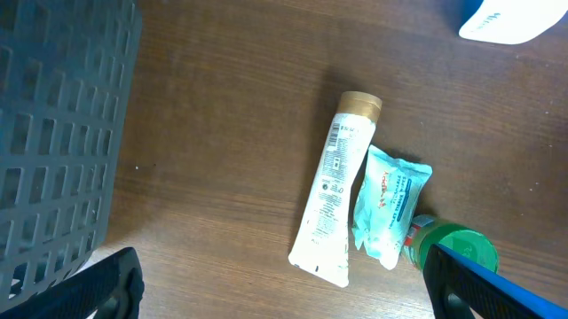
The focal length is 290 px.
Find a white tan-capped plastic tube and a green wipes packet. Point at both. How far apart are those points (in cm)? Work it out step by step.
White tan-capped plastic tube: pixel (318, 255), depth ~ 32.6 cm
Green wipes packet: pixel (397, 177), depth ~ 32.0 cm
Offset in the image plane ~ 12.4 cm
Depth offset = 32.6 - 32.0 = 0.6 cm
Straight-line distance = sqrt(offset in the image plane**2 + depth offset**2) = sqrt(12.4**2 + 0.6**2) = 12.4 cm
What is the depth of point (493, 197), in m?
0.36
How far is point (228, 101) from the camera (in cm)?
35.6
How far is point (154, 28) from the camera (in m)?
0.35
